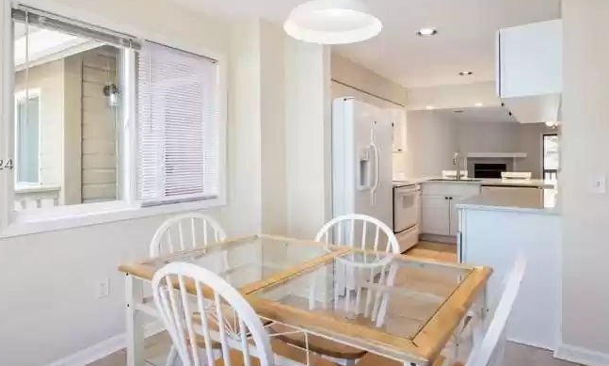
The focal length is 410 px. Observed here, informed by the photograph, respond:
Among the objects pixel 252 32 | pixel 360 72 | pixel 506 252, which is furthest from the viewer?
pixel 360 72

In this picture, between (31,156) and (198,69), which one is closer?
(31,156)

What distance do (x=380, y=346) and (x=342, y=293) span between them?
606 millimetres

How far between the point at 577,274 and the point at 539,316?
1.26 feet

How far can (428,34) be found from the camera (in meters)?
3.38

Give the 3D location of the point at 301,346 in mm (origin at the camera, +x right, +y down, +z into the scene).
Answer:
(-9, 601, 1536)

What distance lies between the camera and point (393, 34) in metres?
3.40

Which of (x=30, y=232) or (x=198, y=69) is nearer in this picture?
(x=30, y=232)

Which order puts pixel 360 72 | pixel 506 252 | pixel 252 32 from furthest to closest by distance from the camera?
pixel 360 72 > pixel 252 32 > pixel 506 252

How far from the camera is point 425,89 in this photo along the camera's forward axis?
5701mm

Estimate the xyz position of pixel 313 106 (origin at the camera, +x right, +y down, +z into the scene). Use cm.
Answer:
(8, -62, 328)

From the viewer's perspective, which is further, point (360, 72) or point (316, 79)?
point (360, 72)

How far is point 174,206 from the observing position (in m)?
2.83

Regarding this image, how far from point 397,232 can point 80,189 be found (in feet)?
10.6

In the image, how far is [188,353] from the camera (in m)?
1.18

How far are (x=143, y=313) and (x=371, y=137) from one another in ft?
8.48

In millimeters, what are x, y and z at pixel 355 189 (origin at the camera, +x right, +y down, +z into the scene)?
(427, 51, 3411)

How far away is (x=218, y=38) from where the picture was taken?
10.1 feet

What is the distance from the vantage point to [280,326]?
162 cm

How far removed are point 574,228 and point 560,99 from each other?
0.82 meters

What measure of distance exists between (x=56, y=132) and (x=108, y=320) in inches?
51.1

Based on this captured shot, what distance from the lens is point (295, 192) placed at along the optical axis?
341 centimetres

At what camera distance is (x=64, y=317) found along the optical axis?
226 centimetres
